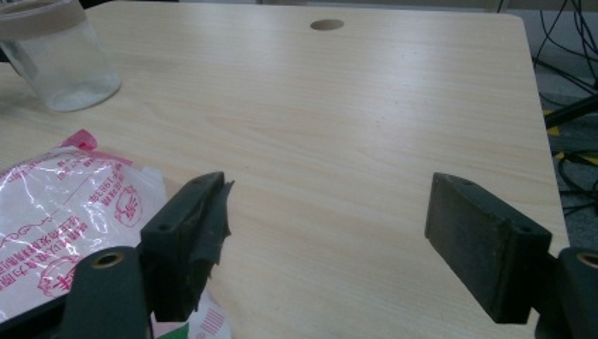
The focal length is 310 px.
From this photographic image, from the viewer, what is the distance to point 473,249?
7.8cm

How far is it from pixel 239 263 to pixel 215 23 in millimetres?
441

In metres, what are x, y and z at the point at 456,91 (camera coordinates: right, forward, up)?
(0.147, 0.285, 0.073)

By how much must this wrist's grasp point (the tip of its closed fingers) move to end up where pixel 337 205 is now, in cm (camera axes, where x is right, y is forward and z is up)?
(1.7, 8.8, -1.7)

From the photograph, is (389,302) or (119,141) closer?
(389,302)

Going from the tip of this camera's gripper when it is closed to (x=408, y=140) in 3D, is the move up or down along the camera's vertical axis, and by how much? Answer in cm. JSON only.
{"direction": "up", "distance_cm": 2.9}

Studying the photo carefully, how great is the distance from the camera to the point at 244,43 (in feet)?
1.378

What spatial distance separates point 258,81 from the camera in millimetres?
336

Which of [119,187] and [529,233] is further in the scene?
[119,187]

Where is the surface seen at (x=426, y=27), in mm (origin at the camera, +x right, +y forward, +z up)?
(168, 400, 186)

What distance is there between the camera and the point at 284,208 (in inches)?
7.96

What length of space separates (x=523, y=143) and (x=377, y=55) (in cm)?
18.8

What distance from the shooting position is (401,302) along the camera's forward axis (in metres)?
0.152

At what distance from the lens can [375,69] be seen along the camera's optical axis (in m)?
0.329

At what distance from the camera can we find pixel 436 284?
0.157 m

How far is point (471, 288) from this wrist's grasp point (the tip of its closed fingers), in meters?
0.055

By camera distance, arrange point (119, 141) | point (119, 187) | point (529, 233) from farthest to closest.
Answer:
point (119, 141)
point (119, 187)
point (529, 233)

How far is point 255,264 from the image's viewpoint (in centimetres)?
17.5

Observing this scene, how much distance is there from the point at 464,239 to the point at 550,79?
6.226 feet

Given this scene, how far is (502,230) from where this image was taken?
0.224 feet

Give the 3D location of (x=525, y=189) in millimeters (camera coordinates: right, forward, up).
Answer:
(144, 194, -13)

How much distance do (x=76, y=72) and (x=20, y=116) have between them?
0.092 m

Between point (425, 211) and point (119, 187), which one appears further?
point (425, 211)

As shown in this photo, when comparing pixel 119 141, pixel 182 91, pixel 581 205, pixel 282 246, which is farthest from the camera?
pixel 581 205

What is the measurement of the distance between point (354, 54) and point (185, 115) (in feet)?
0.675

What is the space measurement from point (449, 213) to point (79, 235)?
0.156 m

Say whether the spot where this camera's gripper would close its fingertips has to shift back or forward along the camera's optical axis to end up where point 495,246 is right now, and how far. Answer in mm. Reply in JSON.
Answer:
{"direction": "back", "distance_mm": 42}
